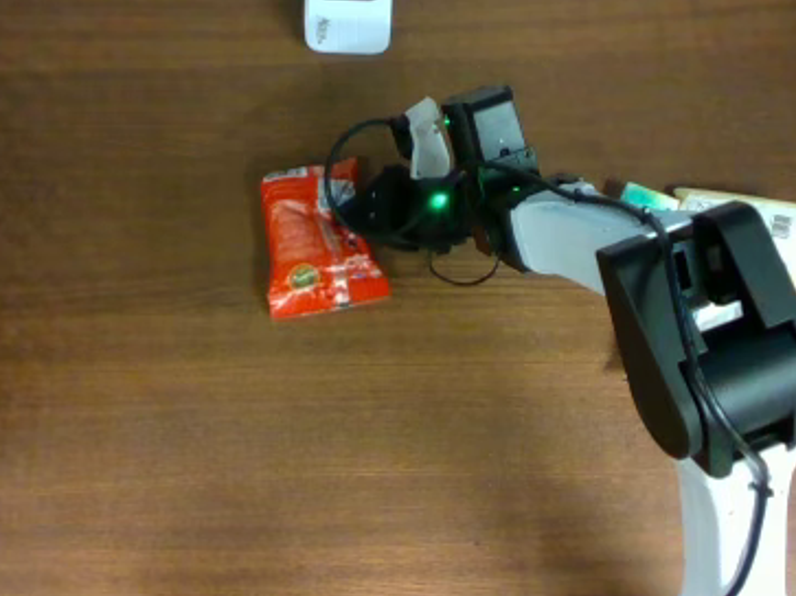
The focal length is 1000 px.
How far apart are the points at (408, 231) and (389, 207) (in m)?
0.033
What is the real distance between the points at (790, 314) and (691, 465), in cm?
10.4
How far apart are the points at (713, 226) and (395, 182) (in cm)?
34.5
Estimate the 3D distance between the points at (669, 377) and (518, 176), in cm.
30.8
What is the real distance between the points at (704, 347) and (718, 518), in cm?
11.9
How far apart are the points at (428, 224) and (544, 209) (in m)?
0.183
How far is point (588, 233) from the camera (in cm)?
64.1
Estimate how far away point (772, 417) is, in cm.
55.1
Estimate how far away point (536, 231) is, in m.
0.723
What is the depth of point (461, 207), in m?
0.856
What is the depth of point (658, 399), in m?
0.560
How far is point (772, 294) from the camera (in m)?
0.552
